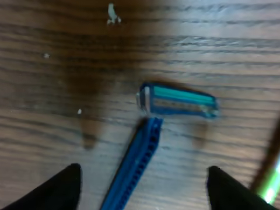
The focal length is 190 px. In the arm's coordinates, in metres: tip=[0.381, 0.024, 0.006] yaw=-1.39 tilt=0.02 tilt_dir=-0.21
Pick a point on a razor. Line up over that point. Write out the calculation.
Razor: pixel (177, 100)
Going straight down, the gripper lands at: (144, 162)
Offset right in the picture ≈ 0.016 m
Offset up in the picture ≈ 0.035 m
Picture right, in the arm's axes = (cos(yaw), sin(yaw)) = (cos(-1.39), sin(-1.39)) = (0.180, -0.984)
Picture up, in the arm's axes = (-sin(yaw), cos(yaw)) = (0.984, 0.180)
Move = offset right · picture right + offset up · picture up = 0.016 · (0.180, -0.984) + 0.035 · (0.984, 0.180) = (0.037, -0.009) m
Target = tip + move = (0.381, 0.024) + (0.037, -0.009) = (0.418, 0.015) m
Length of the move = √(0.037² + (-0.009)²) = 0.038 m
Lined up already (within 0.02 m)? 0.038 ≥ 0.02, so no
